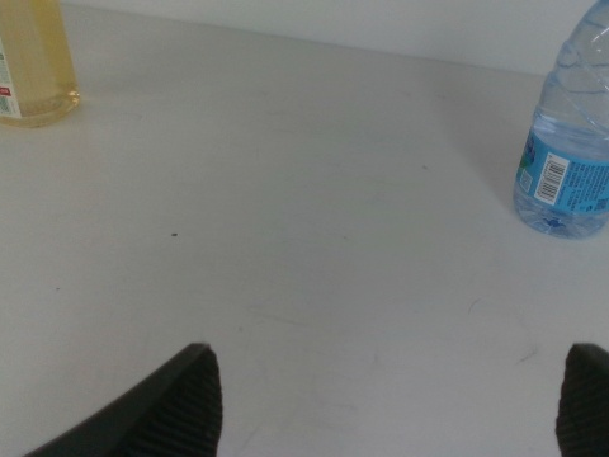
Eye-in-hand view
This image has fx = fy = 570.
> What's the left-right, up-down, front-back correction to get the jaws on the bottle seen at (594, 108)?
right by 12.2 centimeters; up by 2.1 centimeters; forward by 22.6 centimeters
